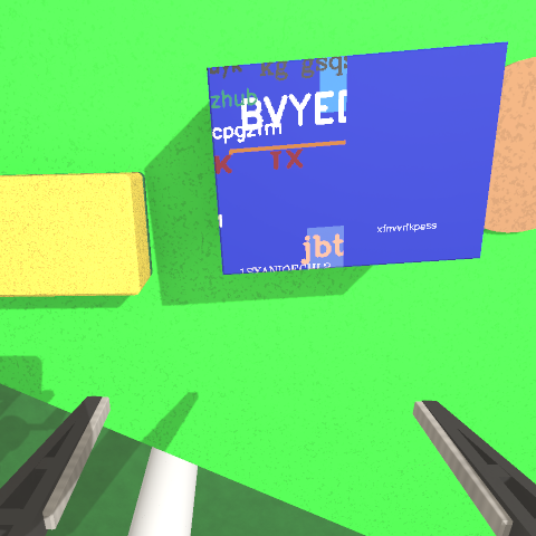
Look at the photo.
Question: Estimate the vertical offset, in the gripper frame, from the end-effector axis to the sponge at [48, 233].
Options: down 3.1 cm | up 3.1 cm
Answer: up 3.1 cm

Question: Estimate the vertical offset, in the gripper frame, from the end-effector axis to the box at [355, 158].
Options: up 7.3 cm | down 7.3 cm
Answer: up 7.3 cm

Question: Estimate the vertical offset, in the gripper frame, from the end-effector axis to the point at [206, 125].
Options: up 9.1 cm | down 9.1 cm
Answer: up 9.1 cm

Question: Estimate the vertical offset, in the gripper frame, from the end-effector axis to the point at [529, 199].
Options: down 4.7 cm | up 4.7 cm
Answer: up 4.7 cm

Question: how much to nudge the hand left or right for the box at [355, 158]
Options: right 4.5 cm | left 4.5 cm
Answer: right 4.5 cm

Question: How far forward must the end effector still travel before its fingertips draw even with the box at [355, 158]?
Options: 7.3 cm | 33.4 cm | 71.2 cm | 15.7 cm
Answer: 7.3 cm

